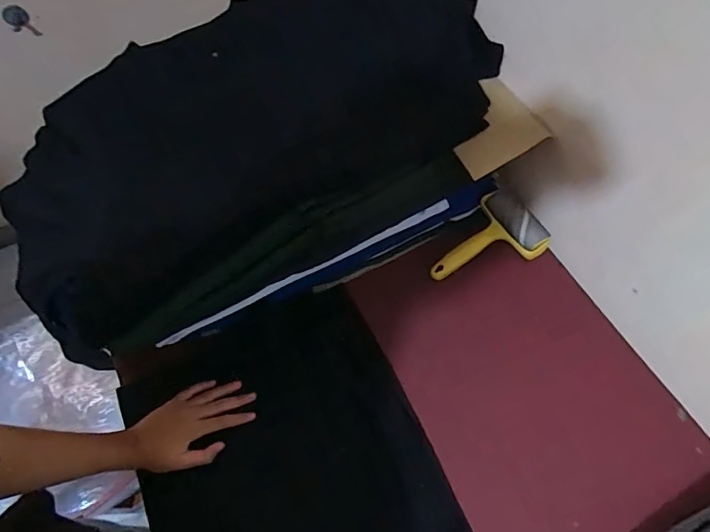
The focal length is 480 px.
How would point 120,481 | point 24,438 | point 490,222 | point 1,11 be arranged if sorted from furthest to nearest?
point 1,11 > point 120,481 > point 490,222 > point 24,438

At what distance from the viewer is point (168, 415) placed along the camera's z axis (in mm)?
611

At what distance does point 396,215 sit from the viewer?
0.668m

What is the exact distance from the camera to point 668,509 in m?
0.578

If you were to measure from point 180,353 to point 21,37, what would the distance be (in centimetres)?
106.6

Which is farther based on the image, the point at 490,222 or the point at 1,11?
the point at 1,11

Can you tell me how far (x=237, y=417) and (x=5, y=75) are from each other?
1.056 meters

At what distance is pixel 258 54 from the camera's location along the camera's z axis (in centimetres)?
68.0

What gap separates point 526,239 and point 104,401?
769 mm

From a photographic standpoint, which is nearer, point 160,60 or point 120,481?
point 160,60

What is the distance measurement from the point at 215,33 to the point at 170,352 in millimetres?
447

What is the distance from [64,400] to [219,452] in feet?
1.337

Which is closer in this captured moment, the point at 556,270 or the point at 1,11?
the point at 556,270

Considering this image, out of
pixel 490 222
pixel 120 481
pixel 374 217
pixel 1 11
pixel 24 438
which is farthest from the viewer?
pixel 1 11

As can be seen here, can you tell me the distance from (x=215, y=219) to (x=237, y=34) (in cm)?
28.8

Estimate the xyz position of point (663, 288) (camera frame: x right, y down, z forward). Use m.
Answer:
(0.379, 0.026, 0.598)

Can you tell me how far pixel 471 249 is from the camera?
70.5cm

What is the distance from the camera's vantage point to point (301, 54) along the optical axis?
27.52 inches

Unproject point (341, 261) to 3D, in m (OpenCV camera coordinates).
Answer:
(-0.019, -0.007, 0.681)

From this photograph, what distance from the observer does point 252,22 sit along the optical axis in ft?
2.185

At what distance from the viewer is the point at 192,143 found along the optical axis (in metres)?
0.684

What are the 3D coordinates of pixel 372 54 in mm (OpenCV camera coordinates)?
(26, -314, 697)

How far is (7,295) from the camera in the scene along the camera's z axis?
1.656 meters
